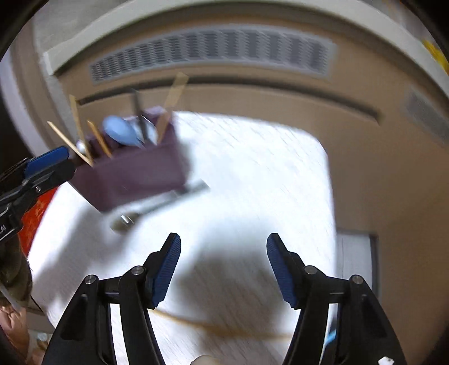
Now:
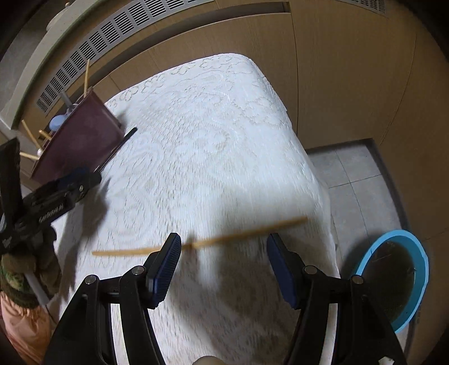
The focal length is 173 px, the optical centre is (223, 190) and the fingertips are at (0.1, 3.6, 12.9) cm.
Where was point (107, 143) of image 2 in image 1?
[167, 182]
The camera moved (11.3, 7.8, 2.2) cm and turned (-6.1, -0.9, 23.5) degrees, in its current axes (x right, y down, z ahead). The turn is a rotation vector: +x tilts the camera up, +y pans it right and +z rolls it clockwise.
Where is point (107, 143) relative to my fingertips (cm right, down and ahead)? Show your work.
Same point in image 1: (167, 182)
Lens distortion: too large to triangulate
Estimated depth: about 23.1 cm
Right of the camera: about -19.3 cm
Down from the camera: about -7.8 cm
Offset = (right, down, depth) - fingertips = (-19.3, -7.8, 23.1) - (0.1, 3.6, 12.9) = (-19.4, -11.4, 10.2) cm
Between the fingers? no
